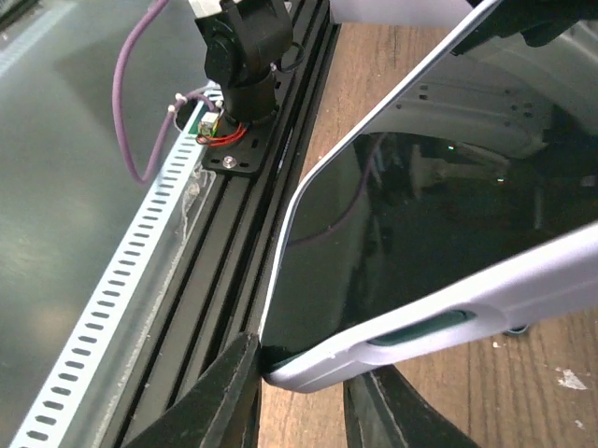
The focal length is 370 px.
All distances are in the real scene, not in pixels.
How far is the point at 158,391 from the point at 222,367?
269 millimetres

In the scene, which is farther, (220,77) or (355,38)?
(355,38)

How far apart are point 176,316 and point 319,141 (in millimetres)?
256

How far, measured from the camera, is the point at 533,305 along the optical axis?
0.164 ft

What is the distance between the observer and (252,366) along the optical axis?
0.082m

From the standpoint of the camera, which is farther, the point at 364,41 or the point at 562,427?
the point at 364,41

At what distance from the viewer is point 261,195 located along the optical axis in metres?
0.402

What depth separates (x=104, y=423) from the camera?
0.938 ft

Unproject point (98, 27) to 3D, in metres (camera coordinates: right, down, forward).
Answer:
(-0.340, -0.336, 0.617)

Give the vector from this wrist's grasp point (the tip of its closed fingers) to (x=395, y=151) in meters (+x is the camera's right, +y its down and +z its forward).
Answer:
(0.024, -0.053, 0.001)

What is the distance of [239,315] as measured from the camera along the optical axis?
0.334 m

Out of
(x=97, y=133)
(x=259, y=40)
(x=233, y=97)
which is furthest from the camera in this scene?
(x=97, y=133)

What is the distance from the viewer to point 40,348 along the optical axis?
1.058 ft

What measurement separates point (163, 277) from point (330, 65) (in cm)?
37.4

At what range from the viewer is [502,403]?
11.00 inches

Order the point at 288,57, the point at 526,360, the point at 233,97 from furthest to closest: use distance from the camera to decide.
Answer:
the point at 288,57 → the point at 233,97 → the point at 526,360

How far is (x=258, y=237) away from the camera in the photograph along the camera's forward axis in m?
0.380

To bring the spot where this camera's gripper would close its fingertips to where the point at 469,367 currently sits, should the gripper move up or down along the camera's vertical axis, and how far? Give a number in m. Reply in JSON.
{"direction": "down", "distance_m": 0.083}

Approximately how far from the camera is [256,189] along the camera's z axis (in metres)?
0.406

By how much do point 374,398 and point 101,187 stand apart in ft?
1.429

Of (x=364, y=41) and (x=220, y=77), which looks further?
(x=364, y=41)

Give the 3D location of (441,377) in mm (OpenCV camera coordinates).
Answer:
(117, 124, 292)

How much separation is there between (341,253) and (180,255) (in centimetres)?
30.5

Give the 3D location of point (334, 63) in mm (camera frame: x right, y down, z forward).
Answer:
(53, -233, 525)

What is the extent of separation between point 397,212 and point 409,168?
0.013m

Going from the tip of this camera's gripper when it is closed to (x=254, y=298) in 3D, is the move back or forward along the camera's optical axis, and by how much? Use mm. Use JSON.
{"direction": "forward", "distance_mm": 247}

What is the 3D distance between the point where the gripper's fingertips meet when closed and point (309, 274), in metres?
0.021
